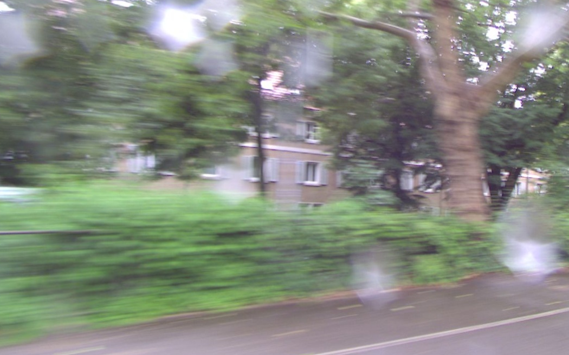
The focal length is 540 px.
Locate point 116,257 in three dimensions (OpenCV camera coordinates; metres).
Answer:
(-1.85, 0.88, 6.36)

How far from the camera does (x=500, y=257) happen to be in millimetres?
9475

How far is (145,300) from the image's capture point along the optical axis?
651 cm

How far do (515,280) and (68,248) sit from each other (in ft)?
22.6

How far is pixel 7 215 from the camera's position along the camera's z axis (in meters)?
6.57

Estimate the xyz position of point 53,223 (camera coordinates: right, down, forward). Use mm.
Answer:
(-2520, 505, 6420)

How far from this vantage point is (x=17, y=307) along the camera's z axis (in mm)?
5758

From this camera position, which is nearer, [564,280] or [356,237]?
[356,237]

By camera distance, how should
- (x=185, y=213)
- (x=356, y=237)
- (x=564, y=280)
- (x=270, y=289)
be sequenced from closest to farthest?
(x=185, y=213)
(x=270, y=289)
(x=356, y=237)
(x=564, y=280)

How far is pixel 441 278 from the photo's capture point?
8.79 meters

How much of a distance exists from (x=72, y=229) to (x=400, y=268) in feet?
16.9

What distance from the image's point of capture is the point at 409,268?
8.92 metres

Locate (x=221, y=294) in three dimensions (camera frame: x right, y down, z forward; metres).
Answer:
(-0.77, 1.41, 6.86)

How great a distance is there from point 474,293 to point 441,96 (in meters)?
4.04

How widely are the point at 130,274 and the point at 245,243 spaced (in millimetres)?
1462

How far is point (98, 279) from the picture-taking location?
6.34m

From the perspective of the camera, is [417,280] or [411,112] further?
[411,112]

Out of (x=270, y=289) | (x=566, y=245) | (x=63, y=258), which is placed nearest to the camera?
(x=63, y=258)

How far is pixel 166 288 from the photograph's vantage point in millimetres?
6681

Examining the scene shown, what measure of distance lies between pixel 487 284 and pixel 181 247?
5099 mm

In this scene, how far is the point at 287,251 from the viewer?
7.56m

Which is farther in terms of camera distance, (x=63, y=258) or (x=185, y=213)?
(x=185, y=213)

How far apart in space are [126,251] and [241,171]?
30.3 m
